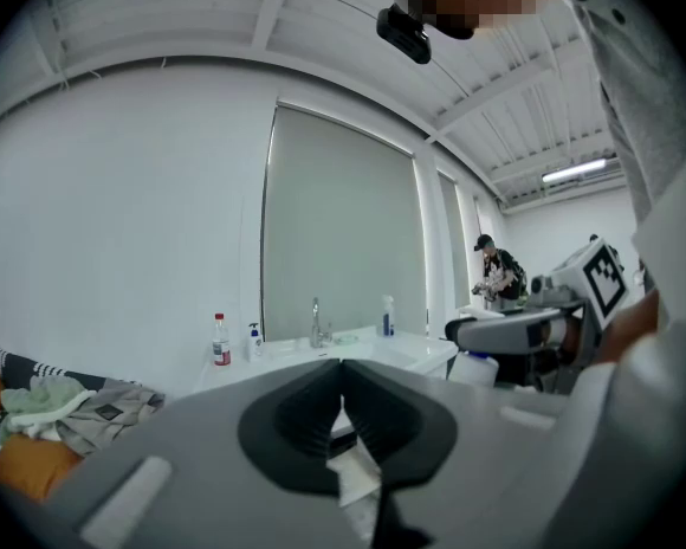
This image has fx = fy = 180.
What's the camera's distance to the point at (272, 176)? A rough figure will do. Use a full sentence.
Answer:
The point at (272, 176) sits 1003 mm from the camera.
Please tell me whether the point at (282, 206) or the point at (230, 166) is farther from the camera. Use a full sentence.
Answer:
Between the point at (282, 206) and the point at (230, 166), the object deeper in the scene is the point at (282, 206).
Find which of the point at (337, 128) and the point at (239, 322) lies farther from the camera. Use a full sentence.
Answer:
When the point at (337, 128) and the point at (239, 322) are compared by camera distance, the farther is the point at (337, 128).
How far are the point at (272, 176) and the point at (239, 322) from each other? A rough figure will do. Use a full sentence.
Answer:
The point at (272, 176) and the point at (239, 322) are 890 mm apart.
does the point at (248, 122) exceed 550 mm in distance from the camera
Return a boolean.
Answer:
True
What depth does the camera see the point at (448, 178) at? A rough figure will do. Use a full sentence.
Answer:
Seen from the camera, the point at (448, 178) lies at a depth of 2212 mm.
What distance separates the point at (230, 166) from the point at (282, 206)? A rough figure will do. Use a full sentence.
Answer:
The vector from the point at (230, 166) to the point at (282, 206) has a length of 380 mm.
